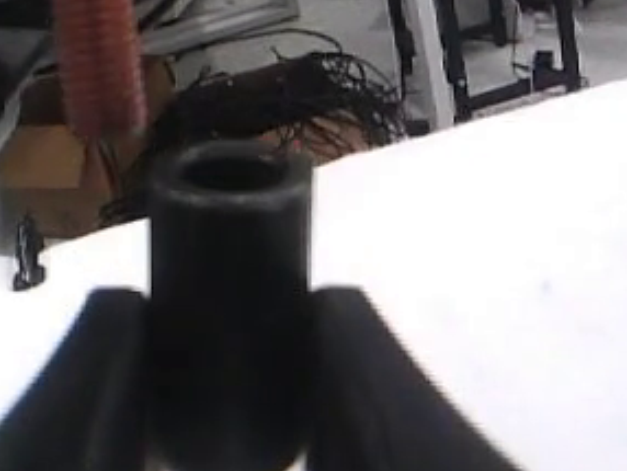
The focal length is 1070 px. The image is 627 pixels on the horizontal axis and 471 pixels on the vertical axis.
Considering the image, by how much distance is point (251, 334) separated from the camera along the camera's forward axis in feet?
0.373

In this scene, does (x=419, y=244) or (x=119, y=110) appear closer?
(x=119, y=110)

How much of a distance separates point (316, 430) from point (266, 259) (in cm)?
1.7

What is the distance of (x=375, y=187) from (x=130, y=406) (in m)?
0.640

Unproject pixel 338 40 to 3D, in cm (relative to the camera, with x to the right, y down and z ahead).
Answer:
(7.0, -51.7, 283.9)

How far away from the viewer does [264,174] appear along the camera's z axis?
11.8 centimetres

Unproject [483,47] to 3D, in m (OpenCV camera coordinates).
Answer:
(0.421, -0.465, 2.659)

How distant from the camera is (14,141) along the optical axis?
217.6 centimetres

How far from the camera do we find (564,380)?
54.9 cm

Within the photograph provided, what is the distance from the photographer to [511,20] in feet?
8.765

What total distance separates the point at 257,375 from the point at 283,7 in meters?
3.073

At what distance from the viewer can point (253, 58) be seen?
9.458 feet

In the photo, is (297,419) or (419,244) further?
(419,244)

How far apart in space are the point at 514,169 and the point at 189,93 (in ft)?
5.328

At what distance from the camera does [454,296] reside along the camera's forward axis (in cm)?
62.1

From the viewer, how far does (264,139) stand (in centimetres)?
210.2

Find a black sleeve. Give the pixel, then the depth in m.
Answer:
[229, 329], 0.113 m

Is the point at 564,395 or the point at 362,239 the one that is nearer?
the point at 564,395
